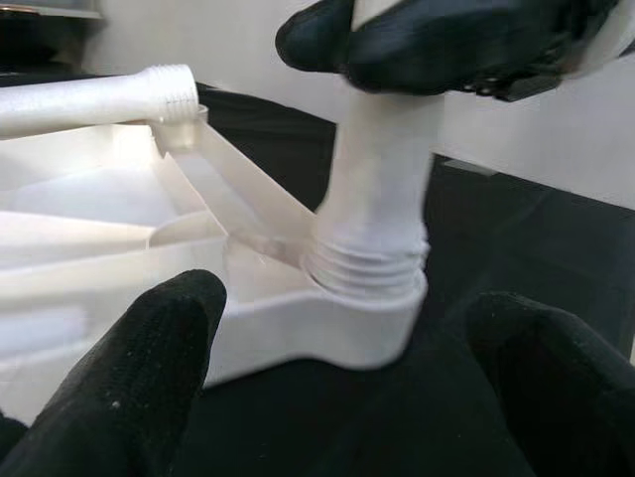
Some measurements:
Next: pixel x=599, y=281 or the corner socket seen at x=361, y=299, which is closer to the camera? corner socket seen at x=361, y=299
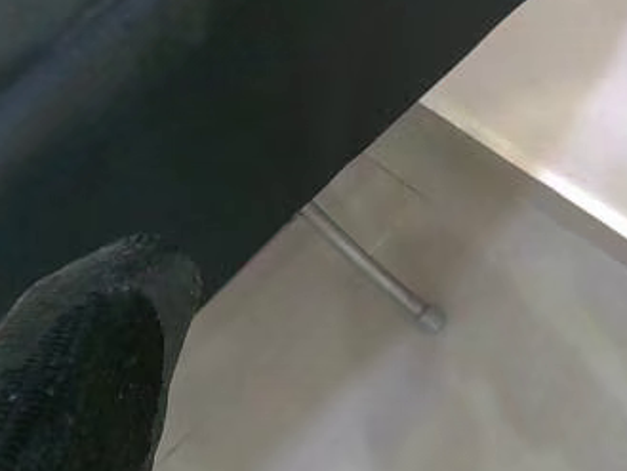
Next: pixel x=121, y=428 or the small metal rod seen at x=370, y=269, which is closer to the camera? pixel x=121, y=428
